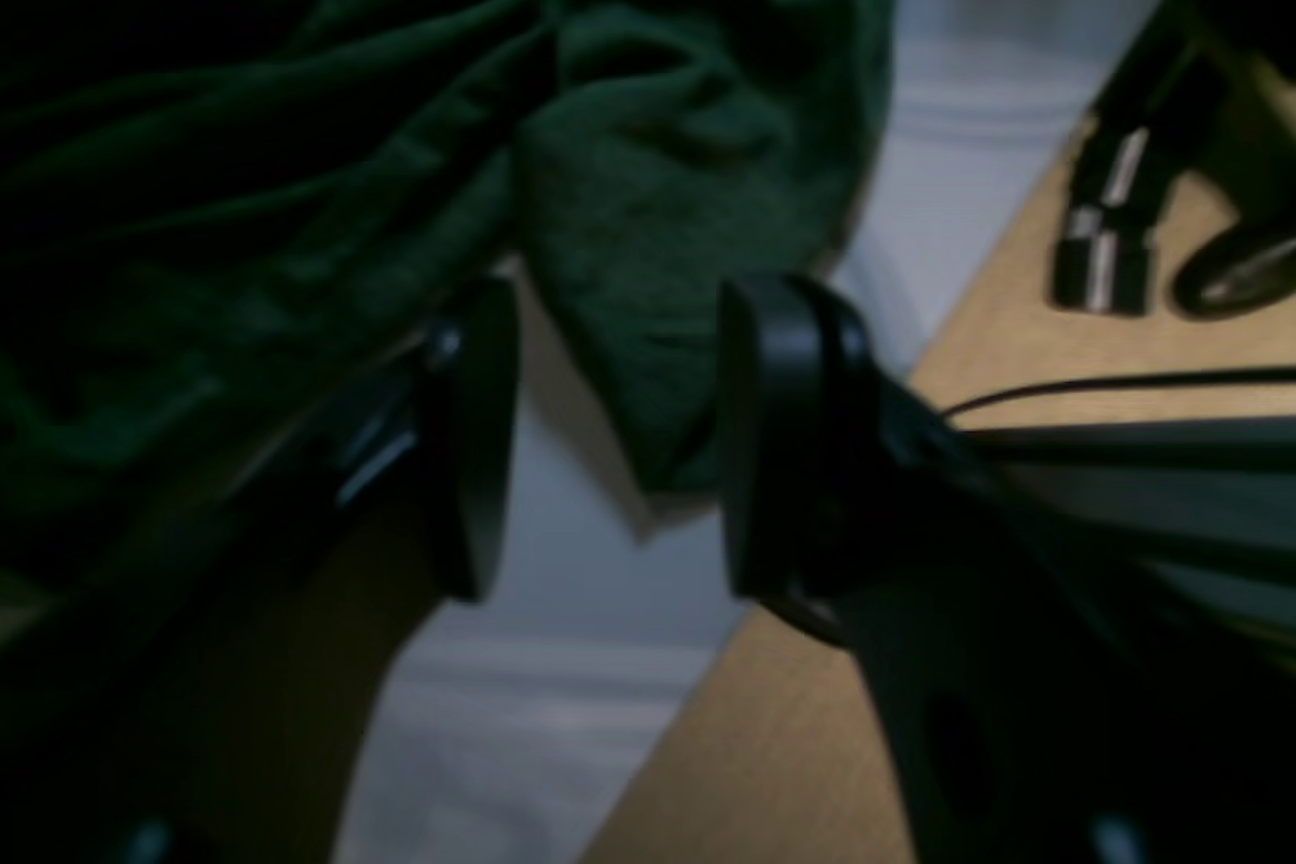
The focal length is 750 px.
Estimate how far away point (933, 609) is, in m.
0.08
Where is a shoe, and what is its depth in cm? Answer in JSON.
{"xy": [1262, 263], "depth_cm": 93.3}
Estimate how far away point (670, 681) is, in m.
0.22
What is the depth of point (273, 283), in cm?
21.7
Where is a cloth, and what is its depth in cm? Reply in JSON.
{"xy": [208, 115], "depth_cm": 21.5}
